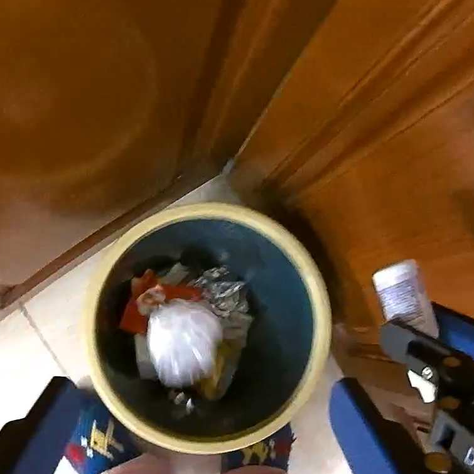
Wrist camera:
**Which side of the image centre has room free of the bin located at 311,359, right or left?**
Left

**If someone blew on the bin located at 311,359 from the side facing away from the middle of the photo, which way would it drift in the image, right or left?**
Left

